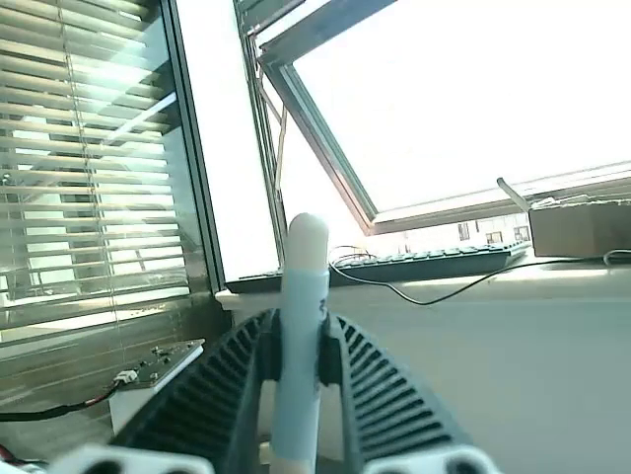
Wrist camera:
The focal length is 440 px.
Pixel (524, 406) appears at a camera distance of 48.2 centimetres.
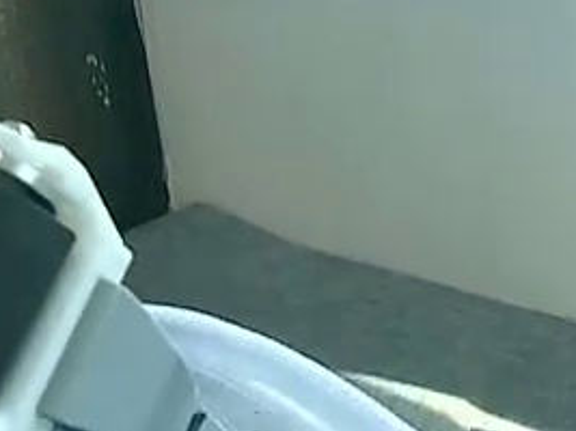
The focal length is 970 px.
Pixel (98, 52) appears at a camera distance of 81.5 centimetres.
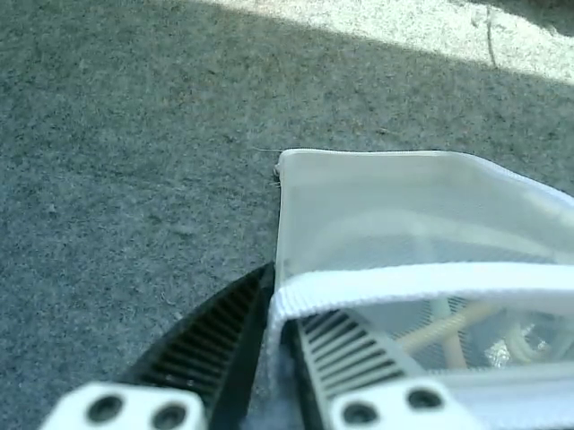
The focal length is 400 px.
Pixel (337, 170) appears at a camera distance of 26.0 centimetres.
